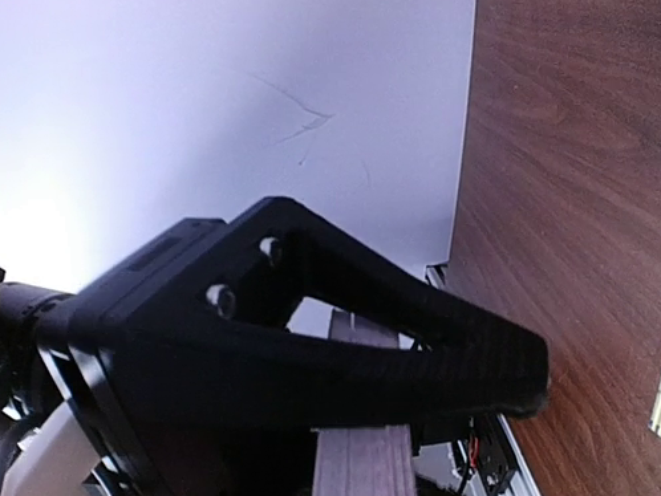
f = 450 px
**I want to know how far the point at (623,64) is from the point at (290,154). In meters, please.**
0.377 m.

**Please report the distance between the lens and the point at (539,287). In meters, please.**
0.317 m.

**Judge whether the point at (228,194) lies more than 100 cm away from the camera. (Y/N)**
N.

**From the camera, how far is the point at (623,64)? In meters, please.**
0.201 m.

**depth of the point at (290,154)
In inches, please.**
20.3 in.

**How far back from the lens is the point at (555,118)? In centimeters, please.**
27.9 cm.

